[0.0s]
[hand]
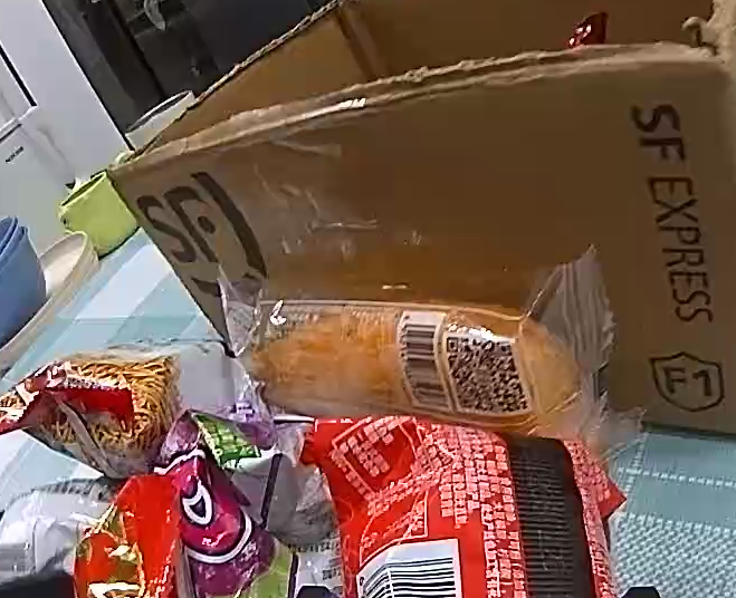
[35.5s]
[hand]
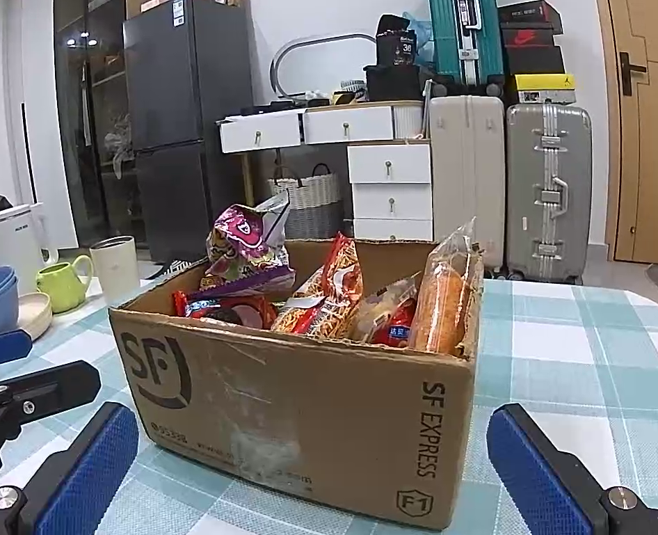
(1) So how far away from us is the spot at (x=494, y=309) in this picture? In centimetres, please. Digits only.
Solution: 42.3
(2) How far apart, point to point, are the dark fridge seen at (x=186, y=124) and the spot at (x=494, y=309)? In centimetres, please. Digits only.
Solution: 190.9
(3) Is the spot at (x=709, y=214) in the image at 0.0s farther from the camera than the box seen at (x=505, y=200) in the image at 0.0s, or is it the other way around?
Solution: box seen at (x=505, y=200) in the image at 0.0s
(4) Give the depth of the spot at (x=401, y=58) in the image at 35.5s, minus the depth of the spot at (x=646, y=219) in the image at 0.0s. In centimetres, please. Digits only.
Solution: 145.1
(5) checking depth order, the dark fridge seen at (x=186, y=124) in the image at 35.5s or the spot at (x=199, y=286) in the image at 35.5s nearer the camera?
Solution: spot at (x=199, y=286) in the image at 35.5s
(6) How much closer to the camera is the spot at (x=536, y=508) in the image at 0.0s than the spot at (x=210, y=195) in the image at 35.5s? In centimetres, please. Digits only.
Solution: 192.2
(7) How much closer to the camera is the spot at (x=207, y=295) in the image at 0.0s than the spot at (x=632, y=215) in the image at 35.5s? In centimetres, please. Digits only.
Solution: 149.2
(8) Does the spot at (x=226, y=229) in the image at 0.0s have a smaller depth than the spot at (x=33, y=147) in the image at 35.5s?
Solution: Yes.
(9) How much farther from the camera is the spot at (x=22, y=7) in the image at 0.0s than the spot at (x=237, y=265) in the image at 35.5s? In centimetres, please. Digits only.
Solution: 226.2
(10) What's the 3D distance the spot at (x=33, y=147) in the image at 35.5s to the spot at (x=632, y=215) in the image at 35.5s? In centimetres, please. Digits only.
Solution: 378.3
